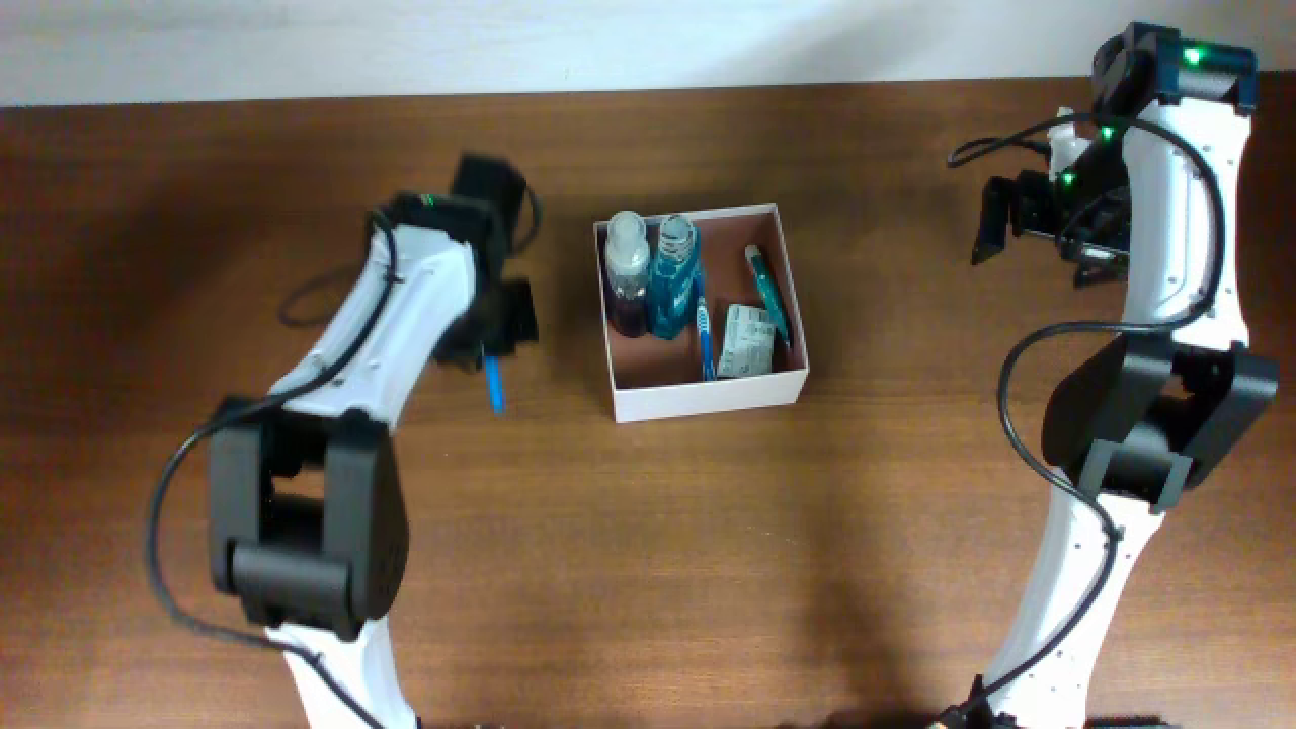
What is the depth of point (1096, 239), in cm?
78.2
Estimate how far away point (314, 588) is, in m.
0.51
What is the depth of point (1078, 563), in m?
0.64
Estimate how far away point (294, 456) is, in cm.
52.8
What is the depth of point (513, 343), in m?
0.81
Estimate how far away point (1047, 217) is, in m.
0.79
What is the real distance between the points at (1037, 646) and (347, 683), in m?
0.47
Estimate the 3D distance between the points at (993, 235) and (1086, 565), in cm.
30.4
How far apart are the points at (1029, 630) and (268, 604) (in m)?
0.52
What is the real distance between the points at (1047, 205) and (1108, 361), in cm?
25.6
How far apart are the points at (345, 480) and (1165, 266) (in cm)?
50.8
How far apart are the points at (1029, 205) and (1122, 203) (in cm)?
7.6
